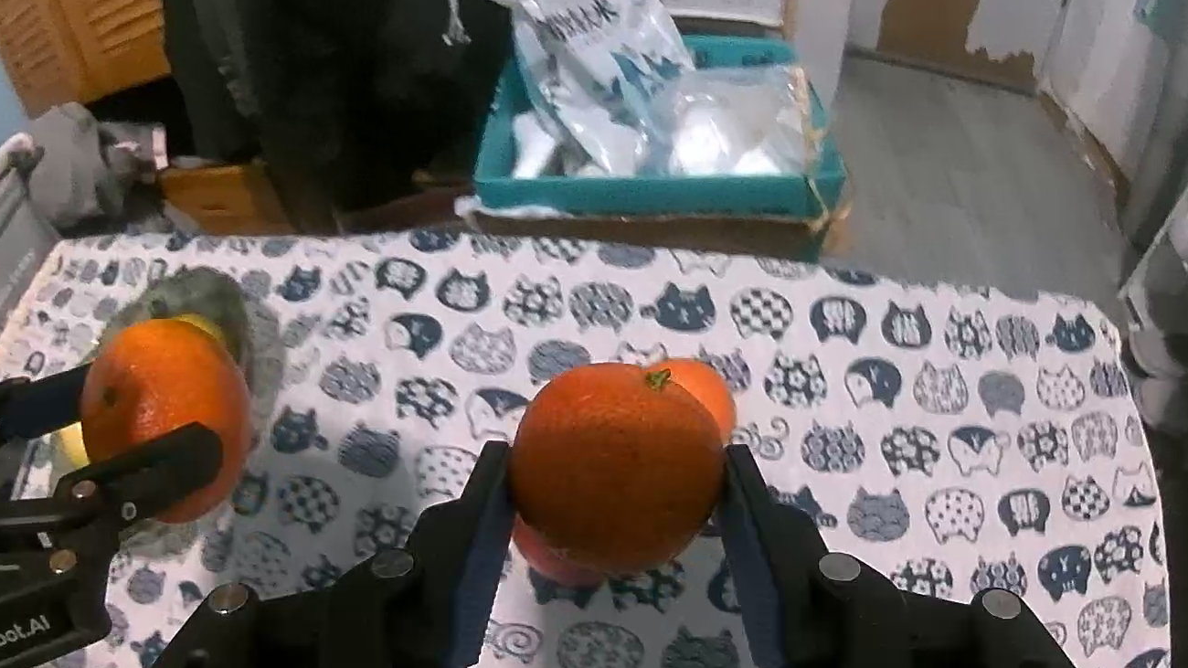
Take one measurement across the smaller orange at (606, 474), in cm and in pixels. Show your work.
Actual size: about 4.1 cm
Edge pixels: (545, 544), (683, 389)
Size in pixels = sqrt((683 - 545)^2 + (544 - 389)^2) = 208 px
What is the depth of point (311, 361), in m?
0.339
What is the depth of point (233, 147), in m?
0.621
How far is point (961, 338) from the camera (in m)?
0.344
